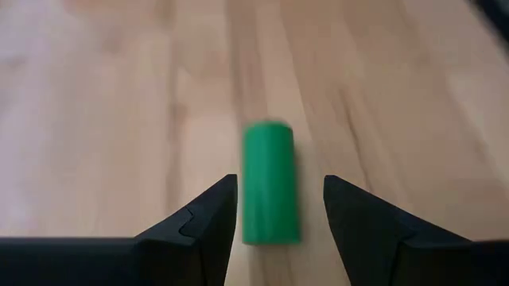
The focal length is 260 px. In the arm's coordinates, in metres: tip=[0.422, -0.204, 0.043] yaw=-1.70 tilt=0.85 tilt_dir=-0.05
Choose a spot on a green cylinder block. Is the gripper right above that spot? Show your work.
Green cylinder block: at (270, 183)
Going straight down, the gripper lands at: (281, 203)
Gap right in the image ≈ -0.004 m
Gap up in the image ≈ 0.011 m
Image right, in the arm's axes = (cos(yaw), sin(yaw)) = (cos(-1.70), sin(-1.70)) = (-0.129, -0.992)
Image up, in the arm's axes = (-sin(yaw), cos(yaw)) = (0.992, -0.129)
Move = gap right × image right + gap up × image up = -0.004 × (-0.129, -0.992) + 0.011 × (0.992, -0.129) = (0.011, 0.003) m
New position = tip + move = (0.422, -0.204) + (0.011, 0.003) = (0.433, -0.201) m
Length of the move = √(0.011² + 0.003²) = 0.011 m
Lined up (within 0.02 m)? 0.011 < 0.02, so yes
